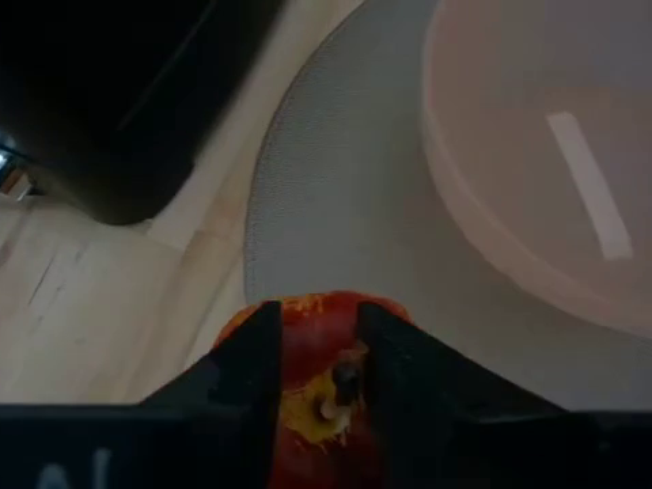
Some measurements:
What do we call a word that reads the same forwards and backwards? A palindrome
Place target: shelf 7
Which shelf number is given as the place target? Shelf 7
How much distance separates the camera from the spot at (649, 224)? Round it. about 20 centimeters
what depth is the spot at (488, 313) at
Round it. about 19 centimeters
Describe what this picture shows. A dim close-up from a gripper shows a red and yellow object near its dark fingers, with a round grey mat, a pale pink bowl-like container and a black object on a light wooden surface.
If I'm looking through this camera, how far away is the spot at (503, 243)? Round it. about 15 centimeters
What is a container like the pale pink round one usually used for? Holding food or other items
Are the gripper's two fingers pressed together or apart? The two fingers are apart, with a gap between them.
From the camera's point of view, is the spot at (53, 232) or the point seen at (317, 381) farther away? the spot at (53, 232)
